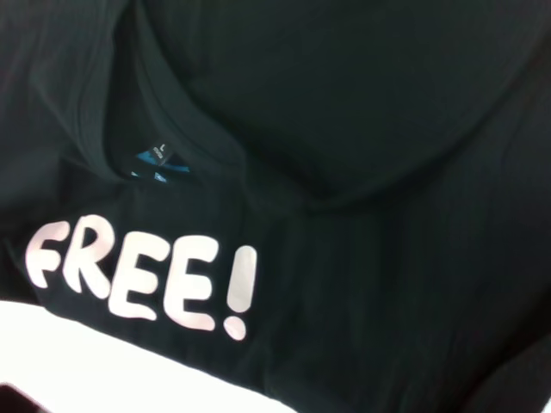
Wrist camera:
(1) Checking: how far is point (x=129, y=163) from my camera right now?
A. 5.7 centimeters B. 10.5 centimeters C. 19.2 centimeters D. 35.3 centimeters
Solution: D.
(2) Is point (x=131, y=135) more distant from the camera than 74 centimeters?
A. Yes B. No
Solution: B.
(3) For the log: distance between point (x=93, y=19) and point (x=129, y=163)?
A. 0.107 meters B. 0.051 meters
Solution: A.
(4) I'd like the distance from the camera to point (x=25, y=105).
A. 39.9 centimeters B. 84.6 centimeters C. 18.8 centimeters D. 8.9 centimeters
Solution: A.
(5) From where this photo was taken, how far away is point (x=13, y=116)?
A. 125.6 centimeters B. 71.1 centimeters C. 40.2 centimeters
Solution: C.
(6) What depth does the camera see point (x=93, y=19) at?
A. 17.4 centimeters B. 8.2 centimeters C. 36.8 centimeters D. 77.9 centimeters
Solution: C.
